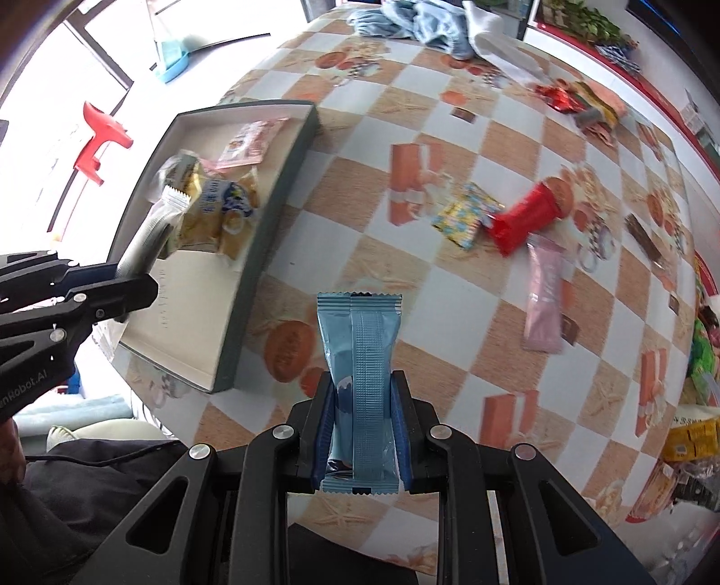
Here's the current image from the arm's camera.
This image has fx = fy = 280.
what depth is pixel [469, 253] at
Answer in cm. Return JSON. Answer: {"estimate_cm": 21.5}
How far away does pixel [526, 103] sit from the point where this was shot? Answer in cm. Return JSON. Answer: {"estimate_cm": 23.3}
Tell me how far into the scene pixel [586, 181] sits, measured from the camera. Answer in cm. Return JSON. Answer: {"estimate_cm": 21.1}
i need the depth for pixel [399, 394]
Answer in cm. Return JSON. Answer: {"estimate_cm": 10.1}
